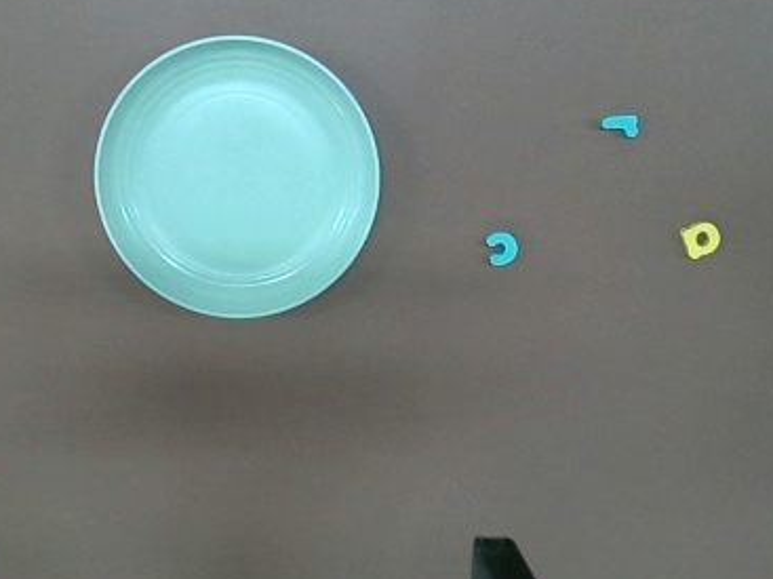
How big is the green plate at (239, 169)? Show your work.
True span ≈ 19.6 cm
Edges: (95, 176), (378, 176)
Apparent span = 378 − 95 = 283 px
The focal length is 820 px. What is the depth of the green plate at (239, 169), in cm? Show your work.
Distance = focal length × true span / apparent span = 820 × 19.6 / 283 = 56.8 cm
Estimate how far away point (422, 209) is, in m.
0.599
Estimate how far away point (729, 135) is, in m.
0.589
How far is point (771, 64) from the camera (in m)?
0.579
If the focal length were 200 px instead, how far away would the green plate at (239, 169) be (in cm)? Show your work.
Distance = focal length × true span / apparent span = 200 × 19.6 / 283 = 13.9 cm
